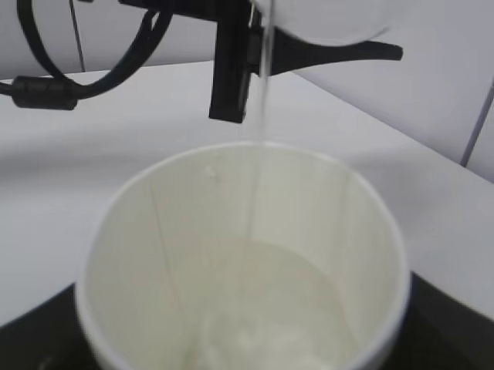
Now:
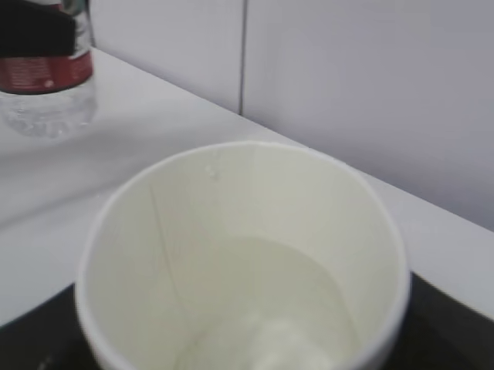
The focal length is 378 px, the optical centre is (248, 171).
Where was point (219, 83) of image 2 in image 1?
[442, 122]
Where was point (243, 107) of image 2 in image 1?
[472, 155]
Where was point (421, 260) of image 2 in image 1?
out of view
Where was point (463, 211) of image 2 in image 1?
out of view
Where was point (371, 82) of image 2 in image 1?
out of view
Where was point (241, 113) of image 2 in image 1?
[465, 161]
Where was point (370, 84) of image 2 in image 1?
out of view
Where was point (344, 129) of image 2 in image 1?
out of view
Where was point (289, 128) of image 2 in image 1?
out of view
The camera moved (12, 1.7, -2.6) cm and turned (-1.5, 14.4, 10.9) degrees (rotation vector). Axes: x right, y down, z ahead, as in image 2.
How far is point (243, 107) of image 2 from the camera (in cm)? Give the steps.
Same point in image 1: (472, 155)
Lens distortion: small
Without the rotation = (472, 155) rotated by (1.5, -14.4, -10.9) degrees = (352, 118)
Disparity in x = 352 - 243 = 109 px
Pixels from centre = 352 - 248 = 104 px
Depth = (focal length * move right - pixels from centre * move ahead) / disparity = (378 * 12 - 104 * (-2.6)) / 109 = (4536 - (-270.4)) / 109 = 4806.4 / 109 = 44.1 cm
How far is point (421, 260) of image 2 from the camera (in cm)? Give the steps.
Same point in image 1: out of view, so can't triangulate
Depth by eye: about 23.7 cm
